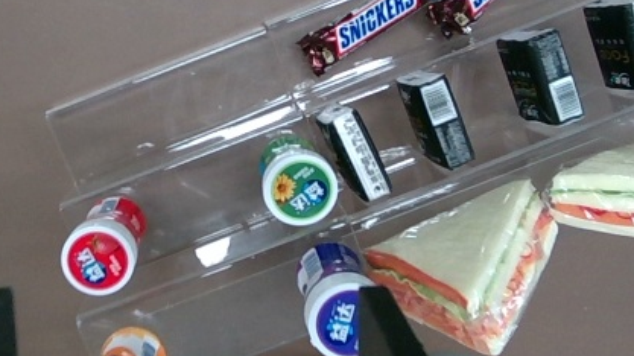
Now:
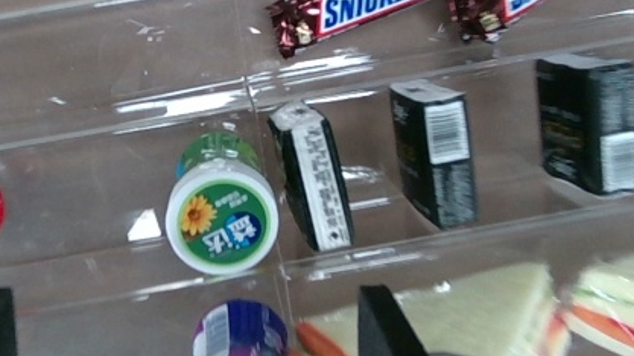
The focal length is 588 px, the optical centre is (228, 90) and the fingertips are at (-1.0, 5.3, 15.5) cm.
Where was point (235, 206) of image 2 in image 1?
[307, 176]
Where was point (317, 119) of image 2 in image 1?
[348, 111]
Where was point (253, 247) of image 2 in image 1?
[324, 202]
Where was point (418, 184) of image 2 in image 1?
[429, 143]
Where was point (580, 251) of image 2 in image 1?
[551, 166]
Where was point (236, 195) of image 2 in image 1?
[306, 169]
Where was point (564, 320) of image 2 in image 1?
[551, 215]
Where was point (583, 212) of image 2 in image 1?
[548, 139]
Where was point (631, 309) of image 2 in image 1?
[588, 195]
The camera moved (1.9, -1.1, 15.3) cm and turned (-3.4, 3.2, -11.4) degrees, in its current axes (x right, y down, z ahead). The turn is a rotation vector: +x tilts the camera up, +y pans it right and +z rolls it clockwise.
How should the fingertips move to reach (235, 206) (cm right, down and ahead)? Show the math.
Same point in image 1: (307, 176)
Lens distortion: small
With the camera's turn undone = (307, 176) rotated by (3.4, -3.2, 11.4) degrees = (259, 151)
Disparity in y = 151 - 206 = -55 px
Pixels from centre = 151 - 90 = 61 px
Depth = (focal length * move down - pixels from centre * move ahead) / disparity = (588 * (-1.1) - 61 * 15.3) / (-55) = (-646.8 - 933.3) / (-55) = -1580.1 / (-55) = 28.7 cm
Right of the camera = (x - centre x) * depth / focal length = (235 - 228) * 28.7 / 588 = 0.3 cm
Down from the camera = (y - centre y) * depth / focal length = (206 - 90) * 28.7 / 588 = 5.7 cm
Offset = (right, down, depth) - fingertips = (0.3, 5.7, 28.7) - (-1.0, 5.3, 15.5) = (1.3, 0.4, 13.2) cm
Would closing now pinch that exact spot? no
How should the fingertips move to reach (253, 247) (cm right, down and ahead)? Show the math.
Same point in image 1: (324, 202)
Lens distortion: small
With the camera's turn undone = (324, 202) rotated by (3.4, -3.2, 11.4) degrees = (270, 179)
Disparity in y = 179 - 247 = -68 px
Pixels from centre = 179 - 90 = 89 px
Depth = (focal length * move down - pixels from centre * move ahead) / disparity = (588 * (-1.1) - 89 * 15.3) / (-68) = (-646.8 - 1361.7) / (-68) = -2008.5 / (-68) = 29.5 cm
Right of the camera = (x - centre x) * depth / focal length = (253 - 228) * 29.5 / 588 = 1.3 cm
Down from the camera = (y - centre y) * depth / focal length = (247 - 90) * 29.5 / 588 = 7.9 cm
Offset = (right, down, depth) - fingertips = (1.3, 7.9, 29.5) - (-1.0, 5.3, 15.5) = (2.3, 2.6, 14.0) cm
Would closing now pinch that exact spot? no
